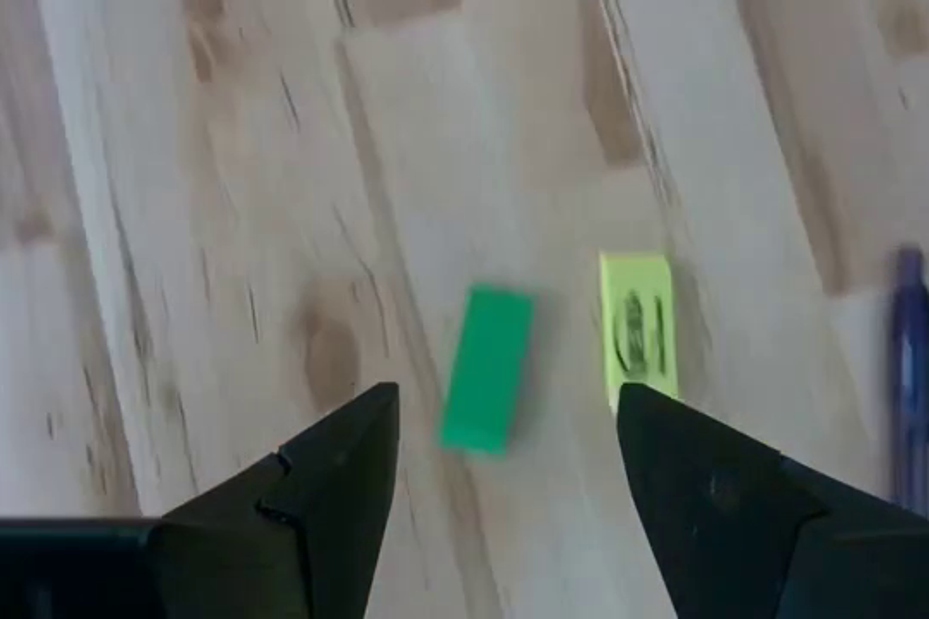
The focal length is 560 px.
In a pixel editor, which arrow, left or right, would you hold to drag a marker placed on the yellow eraser @ x=639, y=293 over to the small green eraser @ x=477, y=415?
Left

Relative to the yellow eraser @ x=639, y=293, is the camera's pointing error a leftward one?
Yes

